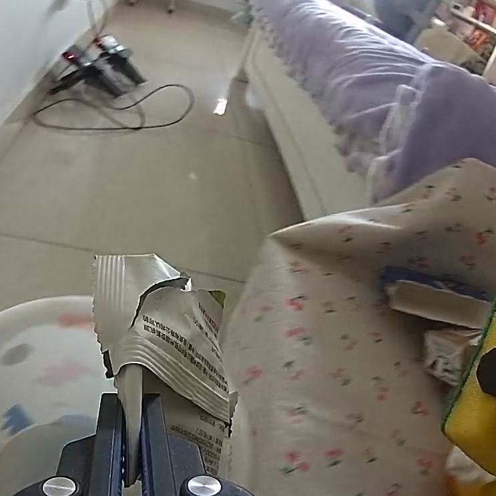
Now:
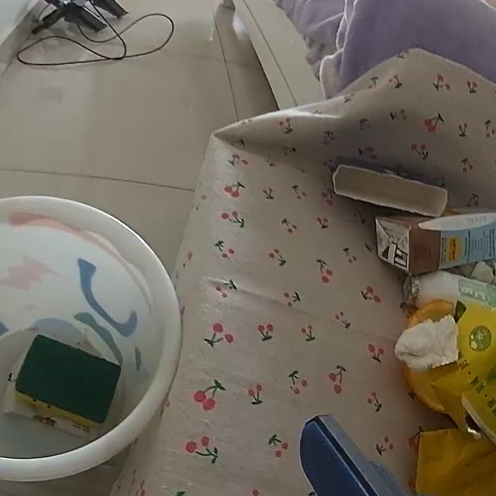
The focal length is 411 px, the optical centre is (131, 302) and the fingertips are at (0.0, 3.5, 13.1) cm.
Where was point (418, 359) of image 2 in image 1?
[467, 473]
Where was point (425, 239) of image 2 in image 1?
[471, 352]
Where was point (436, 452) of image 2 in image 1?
out of view
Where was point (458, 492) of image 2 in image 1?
out of view
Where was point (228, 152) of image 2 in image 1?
[287, 259]
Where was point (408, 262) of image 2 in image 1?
[458, 377]
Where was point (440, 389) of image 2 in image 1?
out of view
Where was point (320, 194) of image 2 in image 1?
[372, 305]
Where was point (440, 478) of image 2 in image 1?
out of view
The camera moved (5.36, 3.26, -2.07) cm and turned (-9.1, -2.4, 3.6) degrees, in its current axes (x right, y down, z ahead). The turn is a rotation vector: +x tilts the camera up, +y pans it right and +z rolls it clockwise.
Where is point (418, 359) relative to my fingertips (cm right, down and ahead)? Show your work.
Match in image 1: (467, 473)
Lens distortion: too large to triangulate
Estimated depth ≈ 20.3 cm
Right of the camera ≈ 17.4 cm
Down from the camera ≈ 3.4 cm
From the fingertips = (right, down, depth) - fingertips = (17.4, 3.4, 20.3) - (0.0, 3.5, 13.1) = (17.4, -0.1, 7.2) cm
Between the fingers? no
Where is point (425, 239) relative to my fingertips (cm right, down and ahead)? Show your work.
Match in image 1: (471, 352)
Lens distortion: too large to triangulate
Estimated depth ≈ 23.3 cm
Right of the camera ≈ 20.7 cm
Down from the camera ≈ -4.4 cm
From the fingertips = (right, down, depth) - fingertips = (20.7, -4.4, 23.3) - (0.0, 3.5, 13.1) = (20.7, -7.9, 10.2) cm
Between the fingers? no
